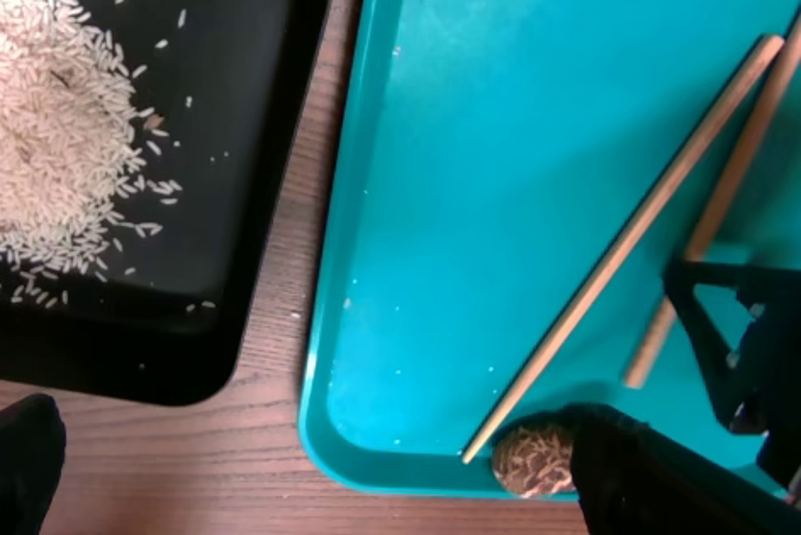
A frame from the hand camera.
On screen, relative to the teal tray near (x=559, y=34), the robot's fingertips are lower.
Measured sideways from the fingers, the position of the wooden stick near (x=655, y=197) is 15 centimeters right.
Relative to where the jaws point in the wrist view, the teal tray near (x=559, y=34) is 5 centimeters up.
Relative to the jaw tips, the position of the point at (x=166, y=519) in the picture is lower.
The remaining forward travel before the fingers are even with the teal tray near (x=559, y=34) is 16 centimeters.
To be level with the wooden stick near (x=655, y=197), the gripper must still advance 16 centimeters.
